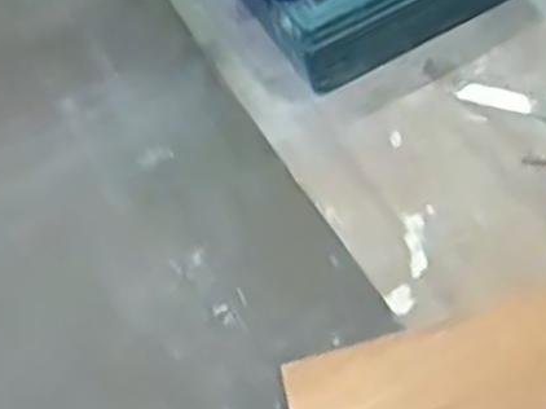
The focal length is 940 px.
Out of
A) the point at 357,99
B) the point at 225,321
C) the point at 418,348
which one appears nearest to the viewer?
the point at 418,348

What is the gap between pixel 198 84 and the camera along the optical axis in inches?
48.28

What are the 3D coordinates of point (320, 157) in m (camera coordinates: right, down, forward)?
(0.056, -0.056, 1.111)

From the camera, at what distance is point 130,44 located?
1271mm

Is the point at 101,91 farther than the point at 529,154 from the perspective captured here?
Yes

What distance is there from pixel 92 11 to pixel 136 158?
0.256m

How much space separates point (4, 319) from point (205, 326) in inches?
8.76

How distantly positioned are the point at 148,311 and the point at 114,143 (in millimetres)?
232

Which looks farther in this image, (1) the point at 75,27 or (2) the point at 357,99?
(1) the point at 75,27

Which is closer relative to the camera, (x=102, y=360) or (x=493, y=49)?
(x=102, y=360)

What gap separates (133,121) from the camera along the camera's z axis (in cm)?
118.8

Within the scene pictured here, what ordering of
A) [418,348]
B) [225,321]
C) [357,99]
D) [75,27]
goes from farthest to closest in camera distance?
[75,27], [357,99], [225,321], [418,348]

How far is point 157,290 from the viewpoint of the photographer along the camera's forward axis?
1062mm

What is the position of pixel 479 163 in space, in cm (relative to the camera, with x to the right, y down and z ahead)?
(24.0, -4.7, 108.3)

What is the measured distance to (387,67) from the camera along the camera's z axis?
1169mm

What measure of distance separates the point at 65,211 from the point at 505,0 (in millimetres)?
628

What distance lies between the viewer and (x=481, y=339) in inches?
36.16

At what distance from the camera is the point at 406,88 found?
1174 mm

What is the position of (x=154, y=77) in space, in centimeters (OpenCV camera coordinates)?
(-15.3, -16.6, 123.0)

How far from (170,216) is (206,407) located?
9.44 inches

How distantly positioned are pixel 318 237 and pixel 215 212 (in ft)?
0.414

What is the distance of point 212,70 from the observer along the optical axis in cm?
124.0

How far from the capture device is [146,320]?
104.6 cm
